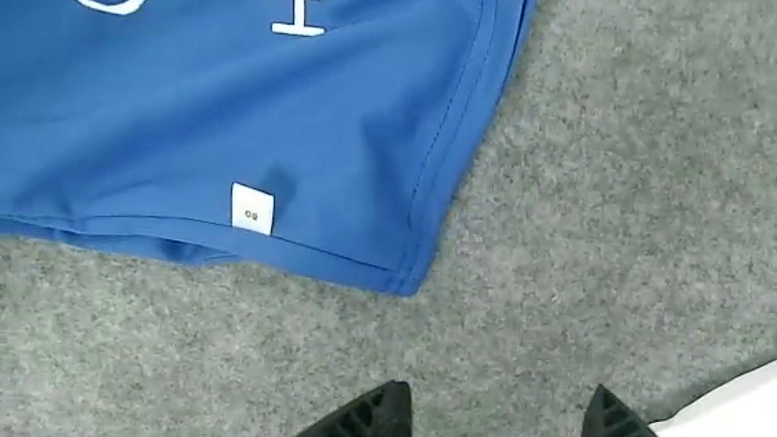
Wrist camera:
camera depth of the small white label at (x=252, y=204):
24 cm.
